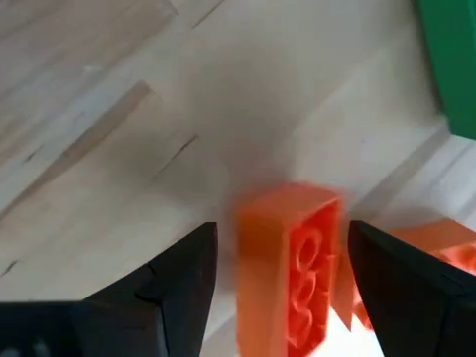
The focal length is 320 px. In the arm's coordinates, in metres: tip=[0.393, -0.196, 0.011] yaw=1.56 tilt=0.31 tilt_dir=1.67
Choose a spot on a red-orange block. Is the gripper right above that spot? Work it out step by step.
Red-orange block: pixel (288, 267)
Spot straight below the gripper: (287, 233)
Offset right in the picture ≈ -0.004 m
Offset up in the picture ≈ -0.006 m
Picture right, in the arm's axes = (cos(yaw), sin(yaw)) = (cos(1.56), sin(1.56)) = (0.011, 1.000)
Picture up, in the arm's axes = (-sin(yaw), cos(yaw)) = (-1.000, 0.011)
Move = offset right * picture right + offset up * picture up = -0.004 * (0.011, 1.000) + (-0.006) * (-1.000, 0.011) = (0.006, -0.004) m
New position = tip + move = (0.393, -0.196) + (0.006, -0.004) = (0.399, -0.200) m
Distance to move = sqrt(0.006^2 + (-0.004)^2) = 0.007 m
Lined up (within 0.02 m)? 0.007 < 0.02, so yes
